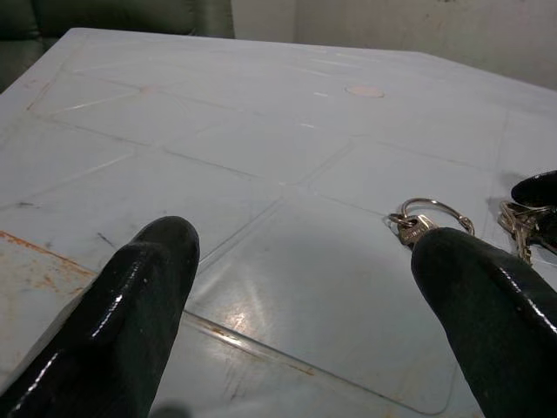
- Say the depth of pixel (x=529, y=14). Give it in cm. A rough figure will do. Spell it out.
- eighty-two centimetres
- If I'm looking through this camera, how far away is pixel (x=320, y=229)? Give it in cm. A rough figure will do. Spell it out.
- twenty centimetres
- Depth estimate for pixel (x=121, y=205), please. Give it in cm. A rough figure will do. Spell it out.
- twenty centimetres
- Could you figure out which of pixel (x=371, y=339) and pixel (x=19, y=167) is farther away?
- pixel (x=19, y=167)
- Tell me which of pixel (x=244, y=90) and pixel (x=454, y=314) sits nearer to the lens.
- pixel (x=454, y=314)
